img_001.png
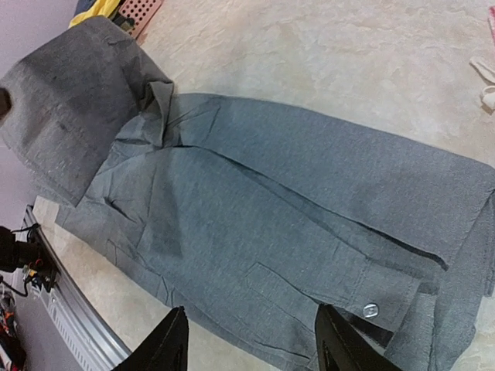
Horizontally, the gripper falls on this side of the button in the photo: left
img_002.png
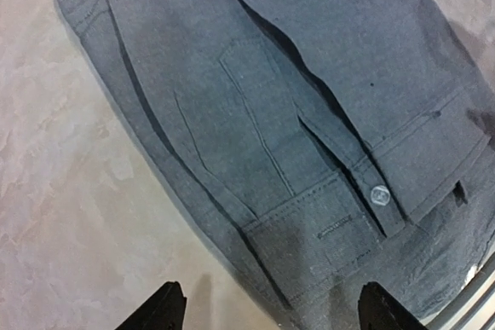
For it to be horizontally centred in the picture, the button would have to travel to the left.
